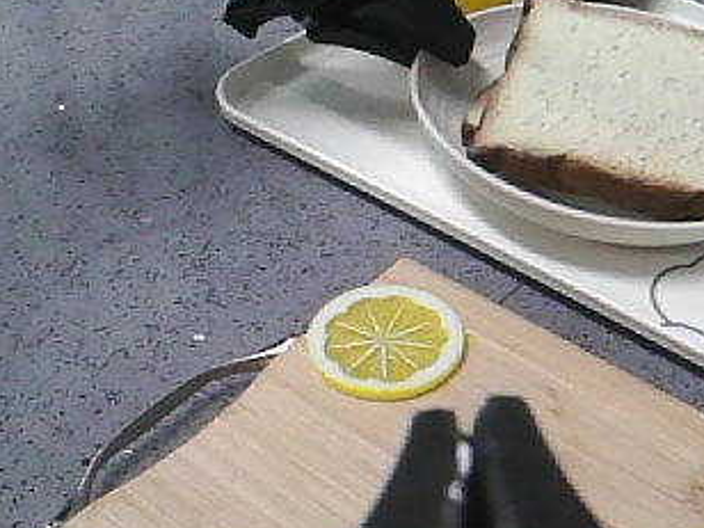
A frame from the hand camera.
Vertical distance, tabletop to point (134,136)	0 inches.
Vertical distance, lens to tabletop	12 inches.
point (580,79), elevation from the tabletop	2 inches.
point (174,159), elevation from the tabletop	0 inches.
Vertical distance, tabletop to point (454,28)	2 inches.
